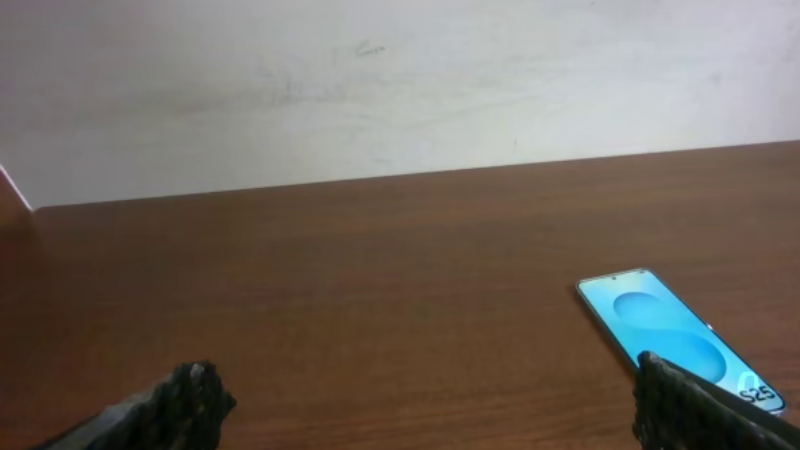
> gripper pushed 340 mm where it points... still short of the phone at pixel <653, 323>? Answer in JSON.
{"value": false}
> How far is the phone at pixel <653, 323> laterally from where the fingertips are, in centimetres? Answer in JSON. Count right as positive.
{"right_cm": 16.7}
